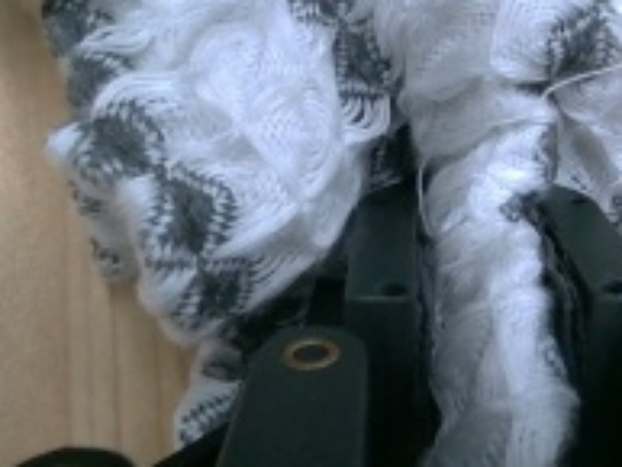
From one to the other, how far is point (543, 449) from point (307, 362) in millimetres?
25

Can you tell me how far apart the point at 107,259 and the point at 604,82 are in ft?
0.221

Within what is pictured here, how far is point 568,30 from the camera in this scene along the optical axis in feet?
0.250

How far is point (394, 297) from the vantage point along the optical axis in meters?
0.072

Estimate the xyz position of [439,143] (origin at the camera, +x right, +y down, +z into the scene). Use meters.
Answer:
(0.015, -0.011, 0.081)

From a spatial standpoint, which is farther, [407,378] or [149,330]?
[149,330]

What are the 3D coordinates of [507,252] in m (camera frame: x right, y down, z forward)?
(0.022, 0.002, 0.075)

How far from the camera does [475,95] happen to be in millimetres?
78

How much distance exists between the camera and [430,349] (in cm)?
7.7

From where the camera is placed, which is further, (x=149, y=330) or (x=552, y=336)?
(x=149, y=330)

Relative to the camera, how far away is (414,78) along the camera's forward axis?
8.0cm

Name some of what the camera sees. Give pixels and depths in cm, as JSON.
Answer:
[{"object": "cloth", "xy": [439, 75], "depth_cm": 7.9}]

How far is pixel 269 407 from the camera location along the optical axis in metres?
0.063

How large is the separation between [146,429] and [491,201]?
0.170ft

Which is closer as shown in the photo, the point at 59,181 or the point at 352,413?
the point at 352,413

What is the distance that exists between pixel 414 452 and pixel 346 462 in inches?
0.81

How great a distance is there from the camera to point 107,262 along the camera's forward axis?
0.098 m

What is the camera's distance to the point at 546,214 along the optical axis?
8.0 centimetres
